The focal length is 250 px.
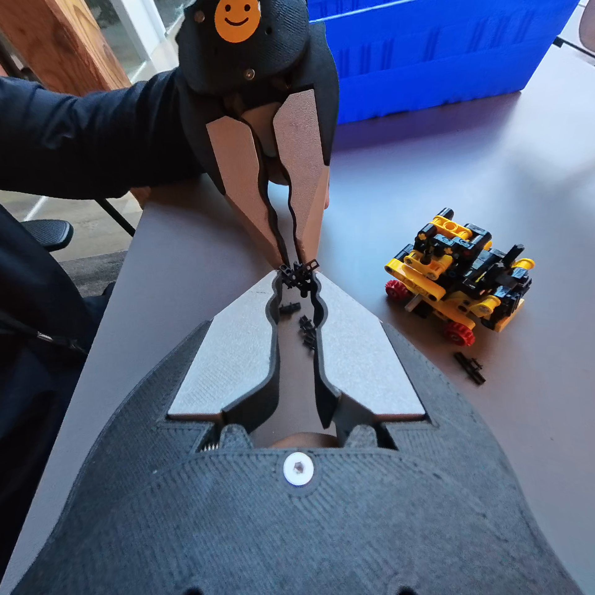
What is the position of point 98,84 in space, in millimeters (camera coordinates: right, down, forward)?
(-598, -642, 751)

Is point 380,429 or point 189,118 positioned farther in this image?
point 189,118

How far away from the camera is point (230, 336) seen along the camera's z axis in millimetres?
88

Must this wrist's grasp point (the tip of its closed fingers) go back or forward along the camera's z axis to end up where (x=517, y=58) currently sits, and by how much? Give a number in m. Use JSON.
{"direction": "forward", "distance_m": 0.129}

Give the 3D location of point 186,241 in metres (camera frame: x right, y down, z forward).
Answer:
(-0.115, -0.058, 0.259)

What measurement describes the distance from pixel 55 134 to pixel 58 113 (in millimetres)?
23

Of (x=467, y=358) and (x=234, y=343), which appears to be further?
(x=467, y=358)

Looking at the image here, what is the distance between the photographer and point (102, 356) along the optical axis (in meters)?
0.202

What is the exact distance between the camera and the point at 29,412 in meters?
0.264

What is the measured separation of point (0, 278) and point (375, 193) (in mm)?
392

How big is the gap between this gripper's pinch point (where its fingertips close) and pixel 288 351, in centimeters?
6.1

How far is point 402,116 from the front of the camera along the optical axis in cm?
32.4

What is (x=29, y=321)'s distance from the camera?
0.919 feet

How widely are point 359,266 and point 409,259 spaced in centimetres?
5.7

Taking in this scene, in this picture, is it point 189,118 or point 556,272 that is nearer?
point 189,118

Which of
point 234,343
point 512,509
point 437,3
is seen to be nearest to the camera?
point 512,509

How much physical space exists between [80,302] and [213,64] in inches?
13.83

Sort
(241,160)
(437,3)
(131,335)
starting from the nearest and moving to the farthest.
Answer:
(241,160) → (131,335) → (437,3)

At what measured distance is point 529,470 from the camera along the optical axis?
0.130 meters

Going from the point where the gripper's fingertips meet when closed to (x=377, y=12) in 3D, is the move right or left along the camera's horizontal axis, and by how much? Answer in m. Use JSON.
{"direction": "right", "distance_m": 0.078}

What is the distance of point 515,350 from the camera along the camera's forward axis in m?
0.162

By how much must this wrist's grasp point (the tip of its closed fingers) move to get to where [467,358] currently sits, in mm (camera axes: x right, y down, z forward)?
(111, 53, 9)

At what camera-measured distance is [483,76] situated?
0.295 metres

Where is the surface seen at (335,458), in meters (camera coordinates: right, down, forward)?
(0.008, 0.033, 0.051)

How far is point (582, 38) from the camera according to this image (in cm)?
23.8

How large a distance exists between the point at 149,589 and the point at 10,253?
1.220 feet

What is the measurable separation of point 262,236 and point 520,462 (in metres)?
0.187
